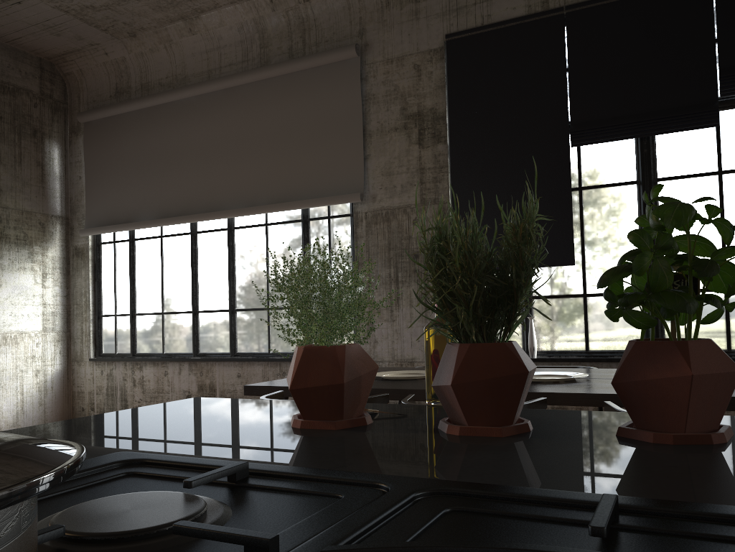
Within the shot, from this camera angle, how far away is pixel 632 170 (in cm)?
597

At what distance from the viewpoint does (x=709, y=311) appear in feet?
18.6

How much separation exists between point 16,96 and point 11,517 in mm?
9907

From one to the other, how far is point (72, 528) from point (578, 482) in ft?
1.38

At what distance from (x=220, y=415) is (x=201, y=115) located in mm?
7721

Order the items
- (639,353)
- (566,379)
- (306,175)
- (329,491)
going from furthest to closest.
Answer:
(306,175) > (566,379) > (639,353) > (329,491)

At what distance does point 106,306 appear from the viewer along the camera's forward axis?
29.7ft

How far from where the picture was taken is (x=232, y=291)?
8025 millimetres

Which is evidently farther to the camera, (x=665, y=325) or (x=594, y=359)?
(x=594, y=359)

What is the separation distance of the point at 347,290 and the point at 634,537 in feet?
2.03

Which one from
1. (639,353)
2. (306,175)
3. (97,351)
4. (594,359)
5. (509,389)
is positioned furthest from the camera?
(97,351)

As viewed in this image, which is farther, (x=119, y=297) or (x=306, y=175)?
(x=119, y=297)

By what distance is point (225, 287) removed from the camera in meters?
8.10

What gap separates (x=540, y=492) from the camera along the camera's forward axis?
52cm

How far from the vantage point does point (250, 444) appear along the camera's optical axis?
0.81 metres

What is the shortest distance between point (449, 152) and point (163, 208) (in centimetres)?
396

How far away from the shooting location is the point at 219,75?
8.09m

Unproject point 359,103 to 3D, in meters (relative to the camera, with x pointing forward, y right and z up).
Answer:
(7.13, -0.09, 2.16)

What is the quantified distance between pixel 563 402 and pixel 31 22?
8.04 metres

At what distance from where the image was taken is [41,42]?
8.53m

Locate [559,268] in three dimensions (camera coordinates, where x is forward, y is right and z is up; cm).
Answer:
(625, 189, 28)

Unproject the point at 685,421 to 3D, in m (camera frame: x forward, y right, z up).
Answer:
(0.73, 0.37, -0.14)

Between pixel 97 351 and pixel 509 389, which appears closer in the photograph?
pixel 509 389
